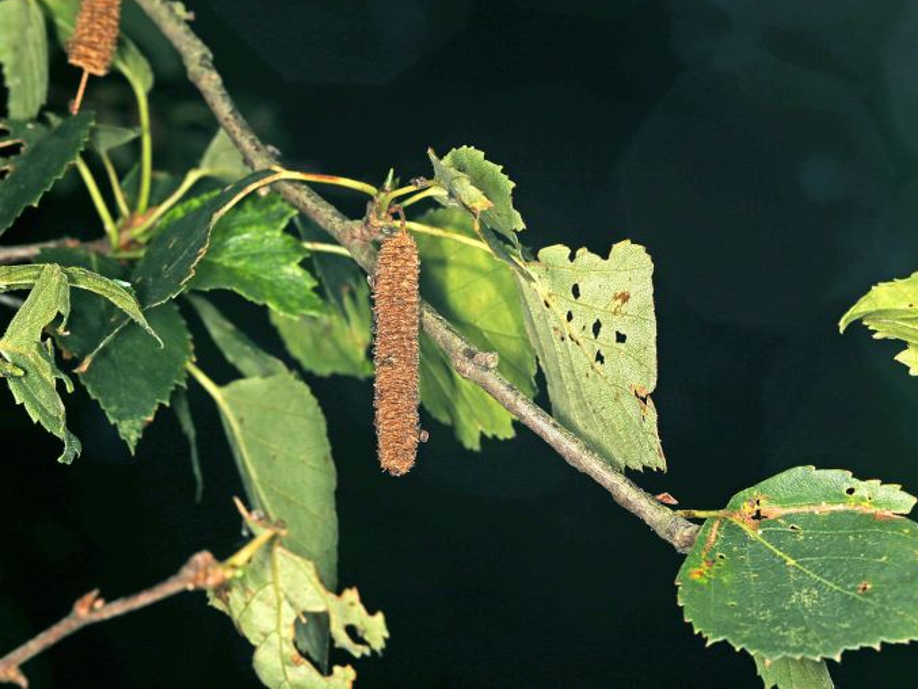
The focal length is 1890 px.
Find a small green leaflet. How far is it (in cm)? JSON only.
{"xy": [810, 570], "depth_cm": 25.0}
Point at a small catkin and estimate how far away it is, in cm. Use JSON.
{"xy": [397, 353], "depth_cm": 25.9}
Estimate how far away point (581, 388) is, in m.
0.271
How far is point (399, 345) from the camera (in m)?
0.260
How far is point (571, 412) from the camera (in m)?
0.273
